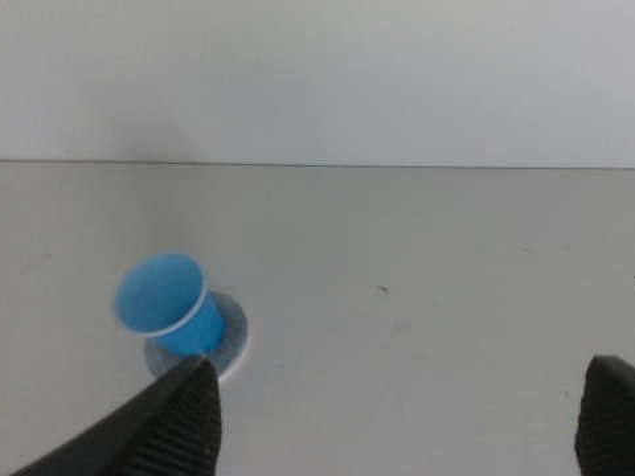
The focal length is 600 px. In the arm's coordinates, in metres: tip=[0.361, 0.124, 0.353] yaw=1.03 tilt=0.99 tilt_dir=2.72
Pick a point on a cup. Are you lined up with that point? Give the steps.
Cup: pixel (172, 304)
Where the gripper would land if lowered straight down: below the picture
Error right in the picture ~ -0.213 m
Error up in the picture ~ 0.187 m
Picture right, in the arm's axes = (cos(yaw), sin(yaw)) = (cos(1.03), sin(1.03)) = (0.515, 0.857)
Picture up, in the arm's axes = (-sin(yaw), cos(yaw)) = (-0.857, 0.515)
Move = error right * picture right + error up * picture up = -0.213 * (0.515, 0.857) + 0.187 * (-0.857, 0.515) = (-0.270, -0.086) m
New position = tip + move = (0.361, 0.124) + (-0.270, -0.086) = (0.091, 0.038) m
Distance to move = sqrt((-0.270)**2 + (-0.086)**2) = 0.283 m
Lined up (within 0.02 m)? 0.283 >= 0.02, so no
